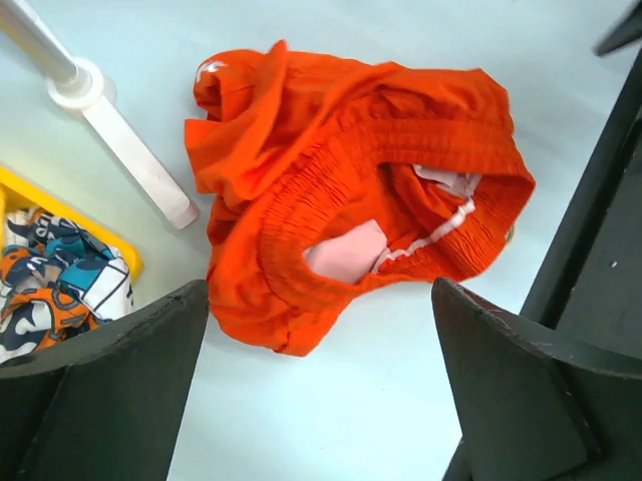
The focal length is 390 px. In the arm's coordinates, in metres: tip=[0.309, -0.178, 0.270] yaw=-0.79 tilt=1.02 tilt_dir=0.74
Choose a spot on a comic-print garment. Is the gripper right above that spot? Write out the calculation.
Comic-print garment: pixel (65, 286)
Spot straight below the gripper: (310, 293)
Error right in the image: about -0.190 m
Error up in the image: about 0.007 m
Image right, in the arm's axes = (cos(yaw), sin(yaw)) = (cos(-0.79), sin(-0.79)) = (0.704, -0.710)
Image up, in the arm's axes = (-sin(yaw), cos(yaw)) = (0.710, 0.704)
Move = error right * image right + error up * image up = -0.190 * (0.704, -0.710) + 0.007 * (0.710, 0.704) = (-0.129, 0.140) m
New position = tip + move = (0.309, -0.178) + (-0.129, 0.140) = (0.180, -0.038) m
Length of the move = sqrt((-0.129)^2 + 0.140^2) = 0.190 m
Lined up (within 0.02 m)? 0.190 >= 0.02, so no
